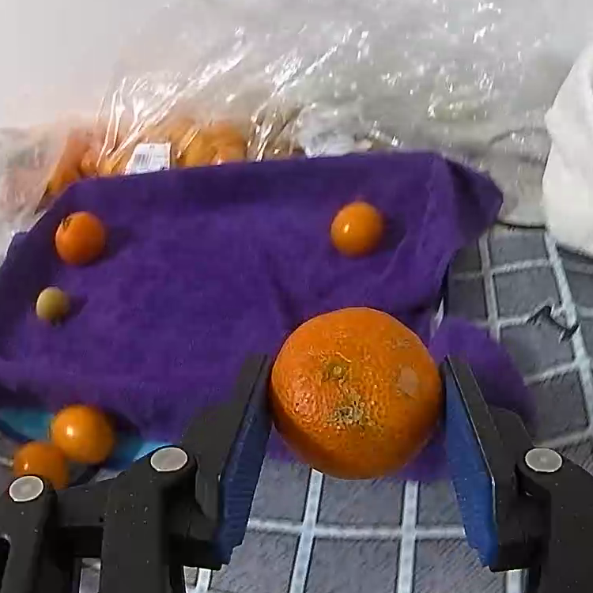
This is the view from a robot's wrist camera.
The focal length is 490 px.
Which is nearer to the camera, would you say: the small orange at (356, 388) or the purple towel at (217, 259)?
small orange
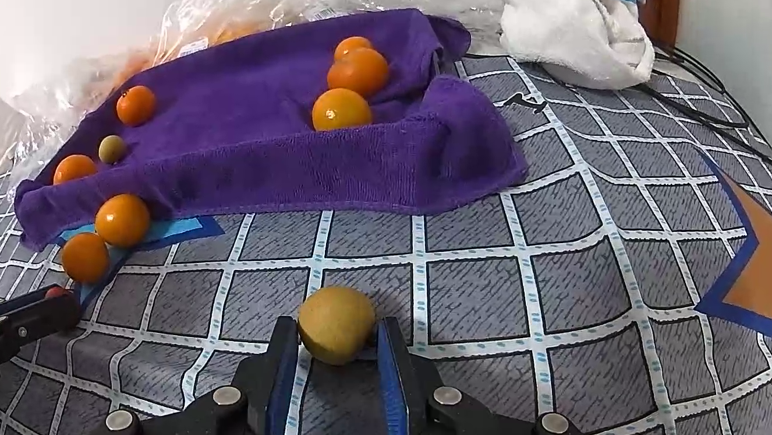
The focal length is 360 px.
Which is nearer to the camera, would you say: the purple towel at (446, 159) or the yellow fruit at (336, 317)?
yellow fruit
